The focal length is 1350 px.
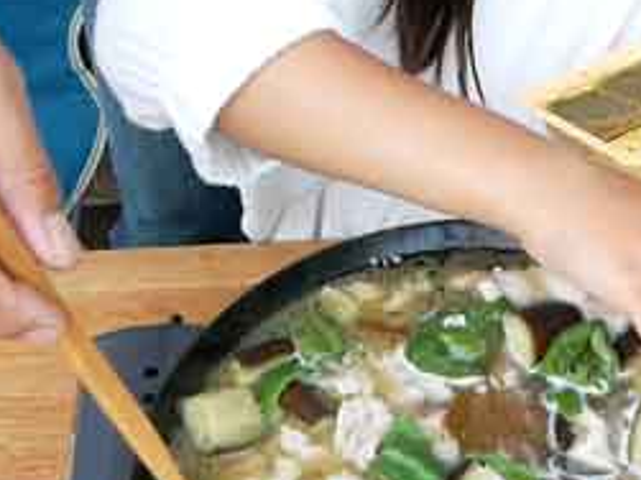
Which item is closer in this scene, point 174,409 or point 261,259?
point 174,409

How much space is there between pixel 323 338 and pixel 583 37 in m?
0.45

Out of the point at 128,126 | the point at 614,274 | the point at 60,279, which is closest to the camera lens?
the point at 614,274

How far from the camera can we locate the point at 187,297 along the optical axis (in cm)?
107

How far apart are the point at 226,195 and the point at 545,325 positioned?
2.22ft

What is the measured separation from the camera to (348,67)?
2.93 feet

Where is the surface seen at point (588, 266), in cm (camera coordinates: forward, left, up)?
(77, -16, -2)

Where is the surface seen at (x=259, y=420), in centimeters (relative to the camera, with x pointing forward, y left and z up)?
(82, 4, -11)

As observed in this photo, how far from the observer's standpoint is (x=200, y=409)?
0.81 m

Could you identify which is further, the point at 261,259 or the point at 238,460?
the point at 261,259

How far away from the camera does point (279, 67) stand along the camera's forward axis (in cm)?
91

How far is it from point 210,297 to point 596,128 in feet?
1.16

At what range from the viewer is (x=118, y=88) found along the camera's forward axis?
1.03 m

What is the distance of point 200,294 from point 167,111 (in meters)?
0.17

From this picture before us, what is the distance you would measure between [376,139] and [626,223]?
0.19 meters

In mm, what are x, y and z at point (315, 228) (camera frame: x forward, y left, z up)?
(1242, 4, 10)

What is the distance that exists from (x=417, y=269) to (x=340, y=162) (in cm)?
9

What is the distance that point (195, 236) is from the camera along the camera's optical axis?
1.51m

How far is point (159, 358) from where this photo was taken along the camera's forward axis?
94cm

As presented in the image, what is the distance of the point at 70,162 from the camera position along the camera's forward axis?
191cm

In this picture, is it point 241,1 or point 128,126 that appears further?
point 128,126

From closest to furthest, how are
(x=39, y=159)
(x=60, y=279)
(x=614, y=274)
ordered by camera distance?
1. (x=39, y=159)
2. (x=614, y=274)
3. (x=60, y=279)

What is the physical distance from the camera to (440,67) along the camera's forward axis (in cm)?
115
